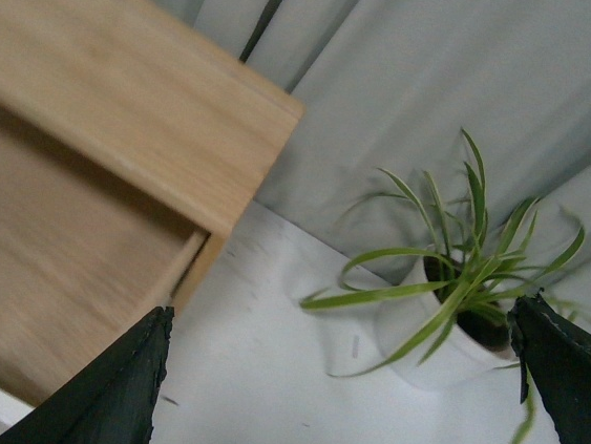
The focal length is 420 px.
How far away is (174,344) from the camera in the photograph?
0.431 m

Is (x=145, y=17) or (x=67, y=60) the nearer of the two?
(x=67, y=60)

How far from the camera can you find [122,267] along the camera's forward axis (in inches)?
12.05

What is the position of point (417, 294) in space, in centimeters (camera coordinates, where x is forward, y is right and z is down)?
(49.4, 14.3, 8.5)

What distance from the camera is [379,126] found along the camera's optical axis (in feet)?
1.759

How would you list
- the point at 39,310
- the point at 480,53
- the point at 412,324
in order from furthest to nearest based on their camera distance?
the point at 412,324 > the point at 480,53 > the point at 39,310

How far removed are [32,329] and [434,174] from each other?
47.6cm

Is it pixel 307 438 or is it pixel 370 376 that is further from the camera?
pixel 370 376

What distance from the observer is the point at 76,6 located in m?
0.365

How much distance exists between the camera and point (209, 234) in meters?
0.292

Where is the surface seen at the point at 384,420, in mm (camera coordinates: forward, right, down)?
(504, 107, 239)

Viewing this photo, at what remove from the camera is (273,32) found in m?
0.484

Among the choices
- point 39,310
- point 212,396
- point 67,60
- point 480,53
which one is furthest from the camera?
point 480,53

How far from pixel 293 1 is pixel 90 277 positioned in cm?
35.9

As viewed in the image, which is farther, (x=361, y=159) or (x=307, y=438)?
(x=361, y=159)

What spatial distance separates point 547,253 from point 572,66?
24.4 centimetres

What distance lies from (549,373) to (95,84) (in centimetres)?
32.1

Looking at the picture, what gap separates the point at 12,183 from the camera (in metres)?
0.305

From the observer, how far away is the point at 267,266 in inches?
22.92

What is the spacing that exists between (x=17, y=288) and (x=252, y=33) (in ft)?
1.218

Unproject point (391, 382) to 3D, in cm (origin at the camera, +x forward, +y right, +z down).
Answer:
(55.0, 12.5, 21.1)

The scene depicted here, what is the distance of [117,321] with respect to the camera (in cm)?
27.7

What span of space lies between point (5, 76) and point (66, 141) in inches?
2.22
